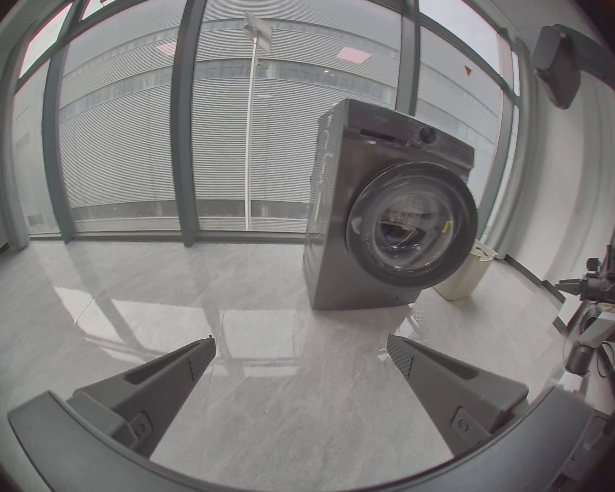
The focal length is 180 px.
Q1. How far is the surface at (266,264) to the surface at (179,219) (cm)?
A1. 67.5

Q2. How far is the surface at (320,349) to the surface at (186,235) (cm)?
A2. 112.3

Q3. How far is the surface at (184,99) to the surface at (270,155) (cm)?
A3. 65.8

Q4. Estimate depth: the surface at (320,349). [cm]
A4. 64.9

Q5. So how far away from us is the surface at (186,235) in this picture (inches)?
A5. 44.2

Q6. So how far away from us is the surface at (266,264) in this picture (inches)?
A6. 43.5

